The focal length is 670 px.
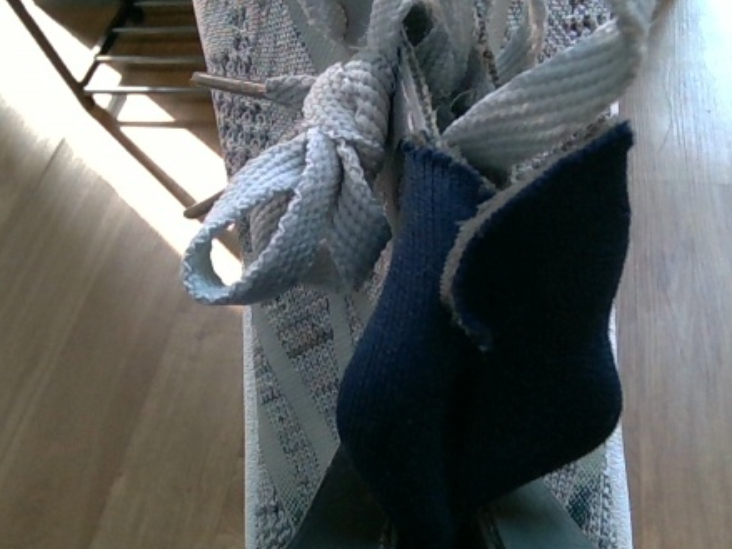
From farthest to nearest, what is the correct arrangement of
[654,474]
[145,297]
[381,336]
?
1. [145,297]
2. [654,474]
3. [381,336]

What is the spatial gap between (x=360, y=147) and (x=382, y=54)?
0.012 m

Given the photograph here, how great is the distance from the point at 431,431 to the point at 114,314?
27.07 inches

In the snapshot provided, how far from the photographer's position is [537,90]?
2.67 inches

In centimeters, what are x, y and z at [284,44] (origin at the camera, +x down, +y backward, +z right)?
(-4.4, -12.5, -1.6)

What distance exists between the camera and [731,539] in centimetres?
49.4

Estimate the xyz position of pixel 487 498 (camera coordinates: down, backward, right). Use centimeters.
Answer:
(2.3, -6.9, 1.2)

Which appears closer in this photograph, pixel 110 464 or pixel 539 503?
pixel 539 503

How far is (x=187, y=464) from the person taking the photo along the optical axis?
1.937ft

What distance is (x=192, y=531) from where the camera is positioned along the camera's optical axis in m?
0.559

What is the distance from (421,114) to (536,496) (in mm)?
43

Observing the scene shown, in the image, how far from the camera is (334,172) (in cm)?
7.5

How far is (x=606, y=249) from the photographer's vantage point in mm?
61

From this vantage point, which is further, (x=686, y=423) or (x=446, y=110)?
(x=686, y=423)

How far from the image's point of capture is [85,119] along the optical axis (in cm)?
86.7

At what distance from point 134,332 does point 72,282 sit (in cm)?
11.2

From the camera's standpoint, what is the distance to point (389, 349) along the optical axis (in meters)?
0.063

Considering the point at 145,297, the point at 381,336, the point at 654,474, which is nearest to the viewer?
the point at 381,336

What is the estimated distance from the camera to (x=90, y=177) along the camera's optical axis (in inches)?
31.91

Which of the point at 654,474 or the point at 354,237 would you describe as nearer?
the point at 354,237

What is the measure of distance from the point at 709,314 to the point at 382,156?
0.599 m

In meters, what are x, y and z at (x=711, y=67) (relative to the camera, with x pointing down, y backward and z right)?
(-0.235, -0.742, 0.393)
